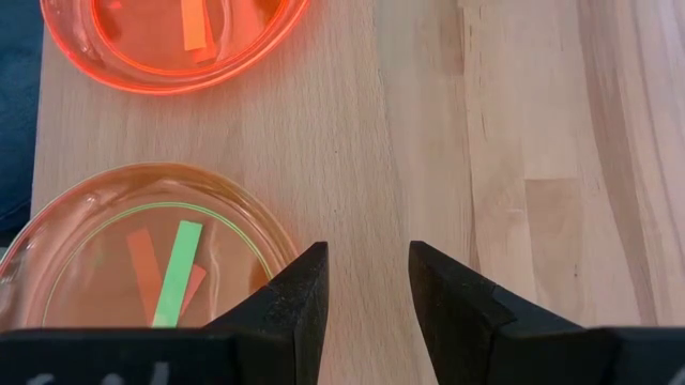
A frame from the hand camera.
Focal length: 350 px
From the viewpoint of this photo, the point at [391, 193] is 7 in away.
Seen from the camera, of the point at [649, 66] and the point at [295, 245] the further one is the point at [649, 66].
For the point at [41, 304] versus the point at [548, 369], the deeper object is the point at [41, 304].
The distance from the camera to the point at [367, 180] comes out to 7 in.
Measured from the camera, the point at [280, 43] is 7 in away.
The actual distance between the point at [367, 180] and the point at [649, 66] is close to 13 in.
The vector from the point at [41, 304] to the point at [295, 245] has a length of 5 in.
